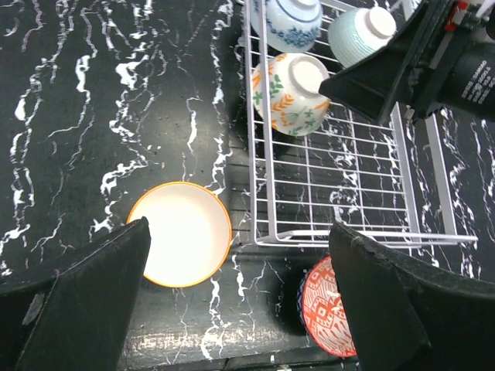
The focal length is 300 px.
lens-to-dish rack at x=344, y=173 distance	48.4 centimetres.
sideways offset of the dish rack at x=344, y=173 from fingertips	Right 16.4 centimetres.
